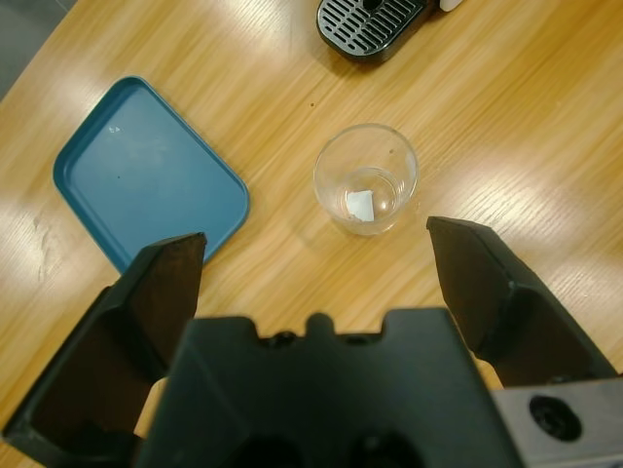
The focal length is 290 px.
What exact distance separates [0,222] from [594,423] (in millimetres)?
589

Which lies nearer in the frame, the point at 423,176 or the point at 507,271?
the point at 507,271

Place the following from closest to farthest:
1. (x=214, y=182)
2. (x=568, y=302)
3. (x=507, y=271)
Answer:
(x=507, y=271)
(x=568, y=302)
(x=214, y=182)

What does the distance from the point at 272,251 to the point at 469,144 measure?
21.4cm

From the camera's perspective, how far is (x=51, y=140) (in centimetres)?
36.9

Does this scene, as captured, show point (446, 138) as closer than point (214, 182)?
Yes

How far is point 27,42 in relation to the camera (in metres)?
1.487

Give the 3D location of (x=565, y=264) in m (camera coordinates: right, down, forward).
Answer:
(0.210, 0.010, 0.244)

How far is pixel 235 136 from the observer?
315mm

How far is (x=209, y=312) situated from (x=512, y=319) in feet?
0.963

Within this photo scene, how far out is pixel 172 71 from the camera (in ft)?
1.103

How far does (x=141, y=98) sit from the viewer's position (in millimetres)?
341

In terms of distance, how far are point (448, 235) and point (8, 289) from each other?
1.753 feet

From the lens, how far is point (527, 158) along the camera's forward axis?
0.254 metres

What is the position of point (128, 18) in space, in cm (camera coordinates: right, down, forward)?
(-24.0, -29.6, 35.5)

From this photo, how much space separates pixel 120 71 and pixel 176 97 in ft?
0.309

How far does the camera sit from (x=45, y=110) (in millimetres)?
375

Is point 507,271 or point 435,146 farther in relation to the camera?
point 435,146

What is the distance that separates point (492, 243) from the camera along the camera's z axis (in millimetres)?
86

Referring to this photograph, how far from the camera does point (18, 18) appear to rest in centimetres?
152.5

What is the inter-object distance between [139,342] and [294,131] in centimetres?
27.1

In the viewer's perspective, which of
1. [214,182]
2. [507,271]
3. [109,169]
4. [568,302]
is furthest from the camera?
[109,169]

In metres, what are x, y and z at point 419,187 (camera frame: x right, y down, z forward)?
(0.095, -0.062, 0.273)
